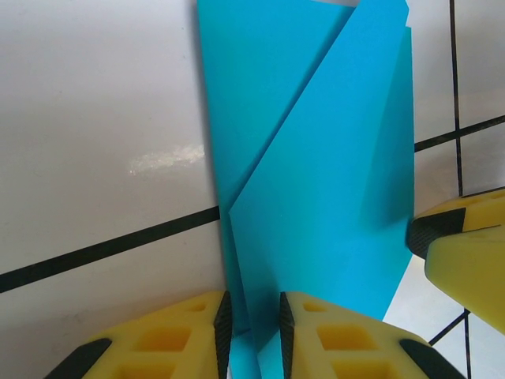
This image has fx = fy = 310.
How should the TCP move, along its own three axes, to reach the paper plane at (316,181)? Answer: right: 2.1cm, up: 2.7cm and forward: 2.9cm
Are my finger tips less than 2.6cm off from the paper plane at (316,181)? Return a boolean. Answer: false
